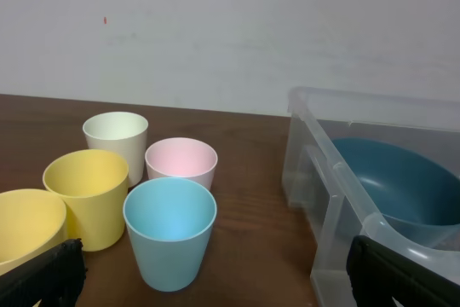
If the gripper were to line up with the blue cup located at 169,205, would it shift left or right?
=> left
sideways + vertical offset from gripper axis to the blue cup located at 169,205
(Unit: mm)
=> left by 41 / down by 96
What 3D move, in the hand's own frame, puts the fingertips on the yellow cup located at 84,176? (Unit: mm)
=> left by 143 / down by 88 / forward by 199
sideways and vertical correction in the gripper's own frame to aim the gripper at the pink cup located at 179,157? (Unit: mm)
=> left by 42 / down by 94
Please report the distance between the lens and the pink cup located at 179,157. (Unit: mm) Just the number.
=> 369
